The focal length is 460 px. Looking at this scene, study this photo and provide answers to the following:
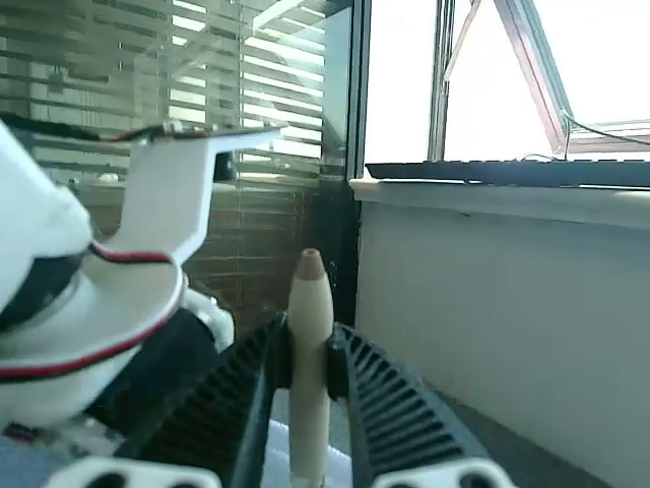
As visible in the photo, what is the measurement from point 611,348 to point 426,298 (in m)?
0.244

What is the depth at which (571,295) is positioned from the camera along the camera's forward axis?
0.444 m

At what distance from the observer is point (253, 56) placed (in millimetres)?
721

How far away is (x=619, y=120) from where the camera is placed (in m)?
0.792

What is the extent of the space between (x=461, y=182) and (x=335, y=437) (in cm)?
30.8

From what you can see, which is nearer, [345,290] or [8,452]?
[8,452]

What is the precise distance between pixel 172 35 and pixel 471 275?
528 mm

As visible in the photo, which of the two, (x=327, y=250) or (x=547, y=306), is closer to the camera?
(x=547, y=306)

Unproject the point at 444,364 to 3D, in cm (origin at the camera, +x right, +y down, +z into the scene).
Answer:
(14.1, 15.6, 59.6)

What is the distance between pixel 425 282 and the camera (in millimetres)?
622

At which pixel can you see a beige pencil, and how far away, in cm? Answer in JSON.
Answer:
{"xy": [307, 351], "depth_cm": 12.1}

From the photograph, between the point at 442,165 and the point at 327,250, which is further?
the point at 327,250

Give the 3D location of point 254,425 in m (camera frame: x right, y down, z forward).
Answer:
(-0.016, 0.036, 0.091)

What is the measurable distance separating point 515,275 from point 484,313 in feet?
0.215

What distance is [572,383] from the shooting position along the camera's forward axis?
44.7cm

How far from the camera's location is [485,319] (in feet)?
1.757

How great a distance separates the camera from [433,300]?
2.005 ft

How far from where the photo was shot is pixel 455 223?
0.569 meters
